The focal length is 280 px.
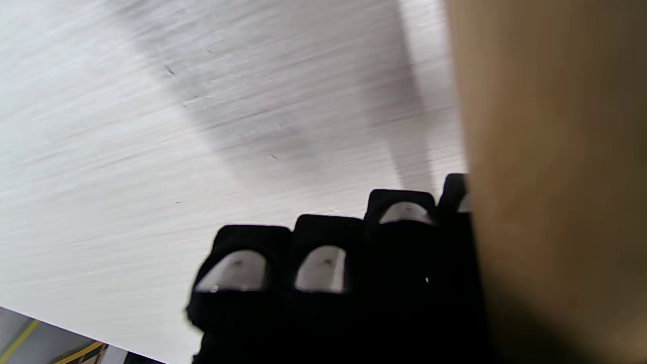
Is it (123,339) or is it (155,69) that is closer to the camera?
(155,69)

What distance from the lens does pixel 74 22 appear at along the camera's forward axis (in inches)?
4.17

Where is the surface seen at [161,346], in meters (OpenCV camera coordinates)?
(-0.230, 0.233, 0.397)

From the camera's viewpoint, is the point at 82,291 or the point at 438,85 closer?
the point at 438,85

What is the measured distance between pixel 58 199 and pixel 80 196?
14mm

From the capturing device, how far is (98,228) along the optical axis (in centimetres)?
19.9

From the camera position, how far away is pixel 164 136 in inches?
5.74

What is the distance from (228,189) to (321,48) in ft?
0.340

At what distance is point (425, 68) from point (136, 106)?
0.445 feet

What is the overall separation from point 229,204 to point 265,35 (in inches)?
4.40

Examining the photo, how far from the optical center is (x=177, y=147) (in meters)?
0.151

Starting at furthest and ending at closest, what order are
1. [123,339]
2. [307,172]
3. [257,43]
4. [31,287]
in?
[123,339]
[31,287]
[307,172]
[257,43]

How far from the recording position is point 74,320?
0.320m

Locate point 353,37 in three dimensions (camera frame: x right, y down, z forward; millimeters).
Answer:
(12, -60, 114)

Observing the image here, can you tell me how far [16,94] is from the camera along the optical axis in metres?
0.125

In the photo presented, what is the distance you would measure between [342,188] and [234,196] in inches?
2.78

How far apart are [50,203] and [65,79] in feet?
0.333

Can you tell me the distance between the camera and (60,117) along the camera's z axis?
0.441 feet

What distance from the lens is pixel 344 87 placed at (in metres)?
0.130

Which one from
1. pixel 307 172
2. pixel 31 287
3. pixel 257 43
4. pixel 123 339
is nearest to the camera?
pixel 257 43

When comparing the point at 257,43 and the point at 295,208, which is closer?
the point at 257,43

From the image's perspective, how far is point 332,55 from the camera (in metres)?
0.119

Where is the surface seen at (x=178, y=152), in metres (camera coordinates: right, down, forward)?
(-0.080, -0.016, 0.154)
